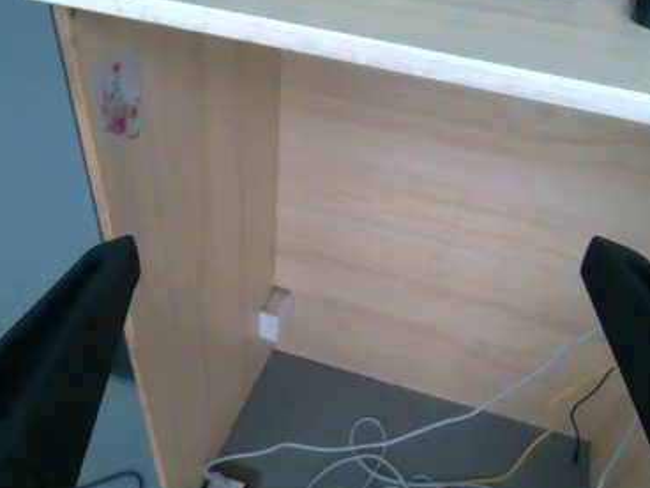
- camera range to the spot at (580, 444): 1233 mm
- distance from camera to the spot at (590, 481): 1177 mm
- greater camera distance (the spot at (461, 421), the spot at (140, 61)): The spot at (461, 421)
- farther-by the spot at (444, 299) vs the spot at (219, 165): 315 mm
